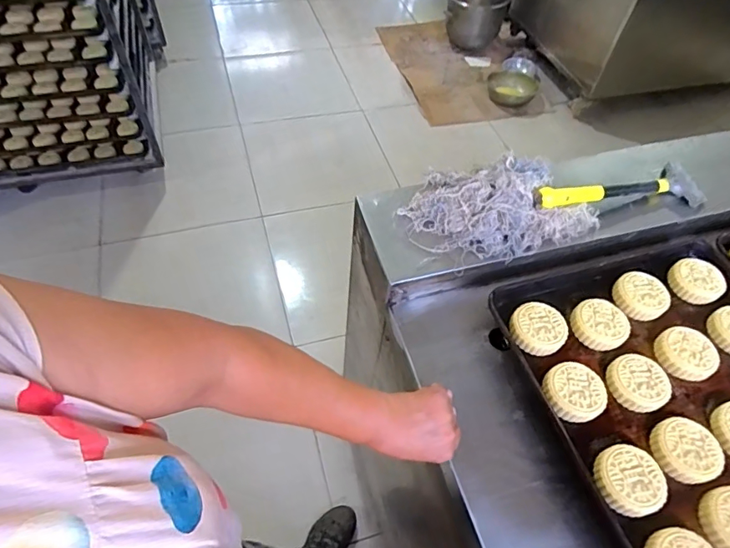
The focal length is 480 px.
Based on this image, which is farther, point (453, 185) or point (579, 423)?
point (453, 185)

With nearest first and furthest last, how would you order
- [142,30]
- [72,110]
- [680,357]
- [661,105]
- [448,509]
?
1. [680,357]
2. [448,509]
3. [72,110]
4. [142,30]
5. [661,105]

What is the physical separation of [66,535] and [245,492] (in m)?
1.149

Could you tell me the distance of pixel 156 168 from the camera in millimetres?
1944

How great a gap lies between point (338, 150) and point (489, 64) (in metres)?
1.123

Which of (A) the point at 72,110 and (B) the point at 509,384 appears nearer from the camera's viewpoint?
(B) the point at 509,384

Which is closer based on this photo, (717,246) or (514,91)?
(717,246)

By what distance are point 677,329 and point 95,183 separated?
79.61 inches

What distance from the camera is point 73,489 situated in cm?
22.7

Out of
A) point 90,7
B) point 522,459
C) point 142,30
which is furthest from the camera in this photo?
point 142,30

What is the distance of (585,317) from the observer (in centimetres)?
64.9

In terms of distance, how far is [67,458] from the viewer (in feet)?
0.749

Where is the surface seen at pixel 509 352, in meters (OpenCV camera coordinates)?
(0.198, 0.107, 0.654)

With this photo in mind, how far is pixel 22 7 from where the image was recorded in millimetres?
1384

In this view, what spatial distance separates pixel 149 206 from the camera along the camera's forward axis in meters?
1.919

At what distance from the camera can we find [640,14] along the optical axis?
7.014 feet

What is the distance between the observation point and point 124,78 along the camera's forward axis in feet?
5.142

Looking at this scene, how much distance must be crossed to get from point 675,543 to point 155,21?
104.38 inches

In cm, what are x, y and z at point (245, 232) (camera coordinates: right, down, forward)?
(-47.0, -16.3, 187.7)

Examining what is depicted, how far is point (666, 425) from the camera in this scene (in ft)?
1.873

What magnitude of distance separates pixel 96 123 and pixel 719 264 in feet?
6.039

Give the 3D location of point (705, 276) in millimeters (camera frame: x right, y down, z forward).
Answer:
(505, 4, 706)

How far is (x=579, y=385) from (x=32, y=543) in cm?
55.5
